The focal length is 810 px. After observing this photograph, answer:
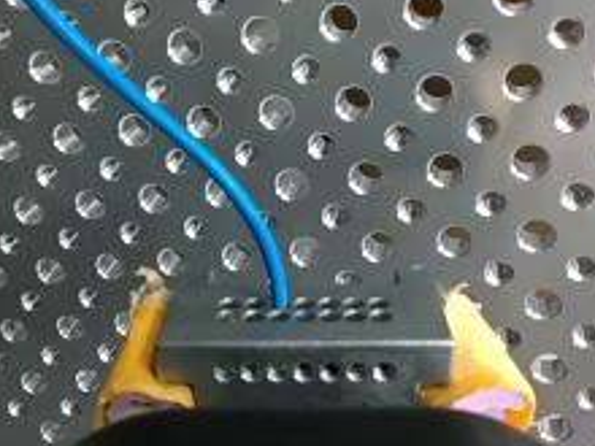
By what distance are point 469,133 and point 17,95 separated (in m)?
0.120

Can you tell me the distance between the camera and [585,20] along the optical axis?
181mm

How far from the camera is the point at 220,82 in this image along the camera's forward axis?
0.206 m

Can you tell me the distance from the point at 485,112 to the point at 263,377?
0.109 meters

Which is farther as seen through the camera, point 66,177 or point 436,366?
point 66,177

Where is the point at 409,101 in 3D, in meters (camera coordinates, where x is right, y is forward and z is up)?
(0.027, 0.197, 0.030)

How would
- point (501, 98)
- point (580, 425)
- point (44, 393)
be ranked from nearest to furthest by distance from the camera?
1. point (501, 98)
2. point (580, 425)
3. point (44, 393)

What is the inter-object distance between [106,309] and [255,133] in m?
0.077

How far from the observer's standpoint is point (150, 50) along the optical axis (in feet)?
0.676

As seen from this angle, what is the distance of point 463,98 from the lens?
0.194 m

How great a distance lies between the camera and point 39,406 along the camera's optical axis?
26.9cm

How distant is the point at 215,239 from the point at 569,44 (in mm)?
104

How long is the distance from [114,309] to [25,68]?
0.247 feet

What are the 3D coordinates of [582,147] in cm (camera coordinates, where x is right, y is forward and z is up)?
(6.7, 19.3, 1.8)

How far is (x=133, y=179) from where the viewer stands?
22.4 cm

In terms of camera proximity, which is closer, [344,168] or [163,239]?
[344,168]

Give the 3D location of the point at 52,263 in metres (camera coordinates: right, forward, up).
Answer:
(-0.074, 0.245, -0.012)

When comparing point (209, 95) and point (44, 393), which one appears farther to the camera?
point (44, 393)

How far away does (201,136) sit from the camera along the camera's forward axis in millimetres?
214

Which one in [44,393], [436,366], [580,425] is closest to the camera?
[436,366]

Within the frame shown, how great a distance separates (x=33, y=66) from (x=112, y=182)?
37mm

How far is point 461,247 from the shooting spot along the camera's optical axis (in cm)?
21.4

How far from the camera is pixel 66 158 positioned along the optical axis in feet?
0.739
